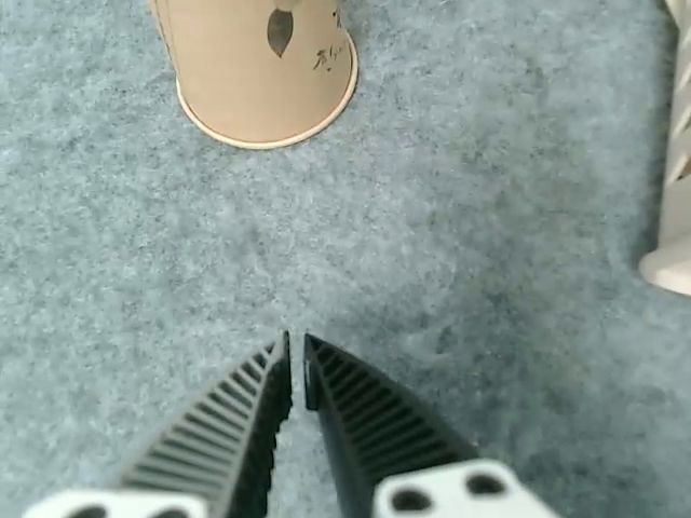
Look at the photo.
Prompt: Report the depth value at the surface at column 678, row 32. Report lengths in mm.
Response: Somewhere near 157 mm.

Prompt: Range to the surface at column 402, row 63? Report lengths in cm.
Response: The camera is 16.1 cm from the surface at column 402, row 63.

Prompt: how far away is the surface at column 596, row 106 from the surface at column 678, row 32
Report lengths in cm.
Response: 3.9 cm

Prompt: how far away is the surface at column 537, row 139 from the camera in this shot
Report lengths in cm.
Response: About 15.1 cm.

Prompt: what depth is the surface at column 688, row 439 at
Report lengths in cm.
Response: Maybe 12.4 cm.

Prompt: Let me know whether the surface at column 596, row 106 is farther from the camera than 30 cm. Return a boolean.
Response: False

